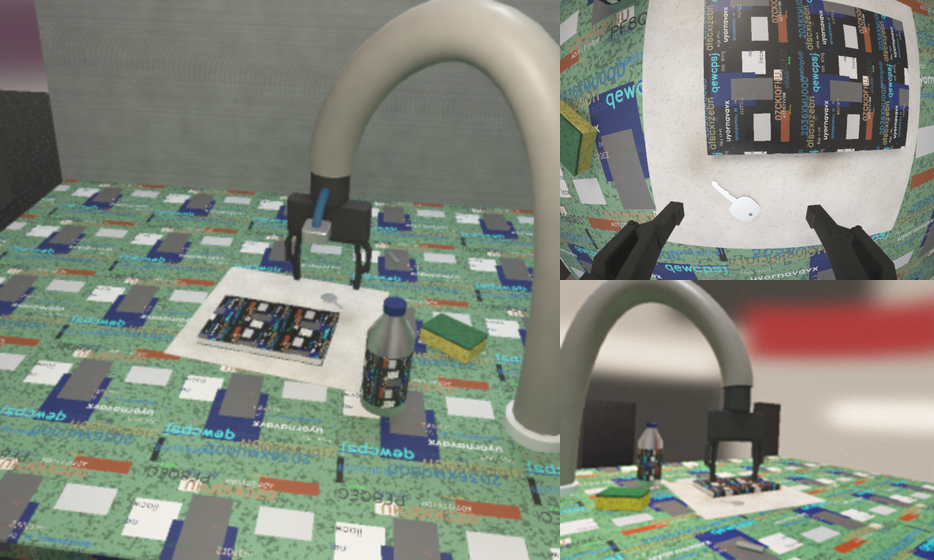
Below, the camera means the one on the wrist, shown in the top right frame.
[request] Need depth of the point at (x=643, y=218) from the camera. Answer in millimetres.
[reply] It's roughly 192mm from the lens.
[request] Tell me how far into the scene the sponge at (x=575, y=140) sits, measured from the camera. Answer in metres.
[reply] It's roughly 0.142m from the lens.
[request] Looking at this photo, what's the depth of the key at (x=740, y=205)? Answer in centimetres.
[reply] It's about 18.0cm away.
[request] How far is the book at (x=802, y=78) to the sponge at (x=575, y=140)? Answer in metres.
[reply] Approximately 0.234m.
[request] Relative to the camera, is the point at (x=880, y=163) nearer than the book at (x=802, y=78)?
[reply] no
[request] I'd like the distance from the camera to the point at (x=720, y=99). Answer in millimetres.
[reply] I'd say 149mm.
